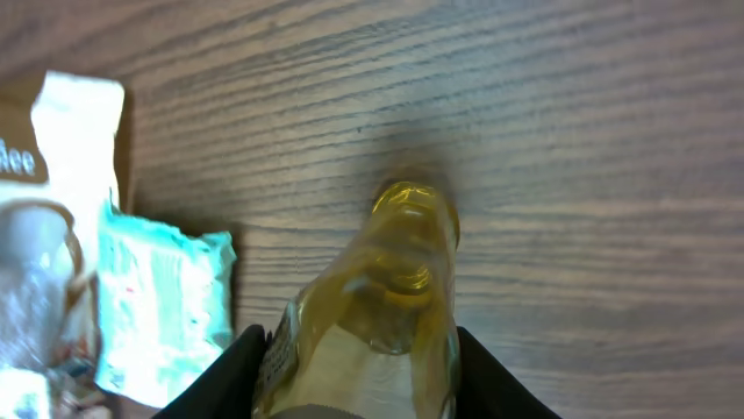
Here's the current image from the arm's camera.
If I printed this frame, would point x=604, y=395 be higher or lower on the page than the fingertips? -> Point x=604, y=395 is lower in the frame.
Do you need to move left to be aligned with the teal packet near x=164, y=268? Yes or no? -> yes
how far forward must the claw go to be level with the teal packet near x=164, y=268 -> 3.3 inches more.
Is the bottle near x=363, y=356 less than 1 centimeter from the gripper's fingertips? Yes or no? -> no
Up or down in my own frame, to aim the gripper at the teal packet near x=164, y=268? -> It's down in the gripper's frame.
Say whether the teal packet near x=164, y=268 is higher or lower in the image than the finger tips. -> The teal packet near x=164, y=268 is higher in the image.
